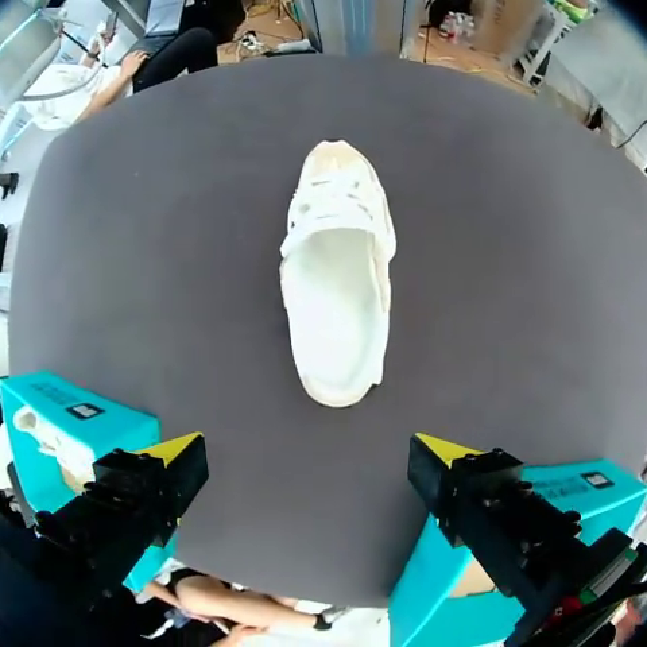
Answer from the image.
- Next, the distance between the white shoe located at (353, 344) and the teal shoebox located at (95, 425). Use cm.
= 35.1
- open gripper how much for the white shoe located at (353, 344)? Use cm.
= 8.9
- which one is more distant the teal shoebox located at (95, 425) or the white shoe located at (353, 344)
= teal shoebox
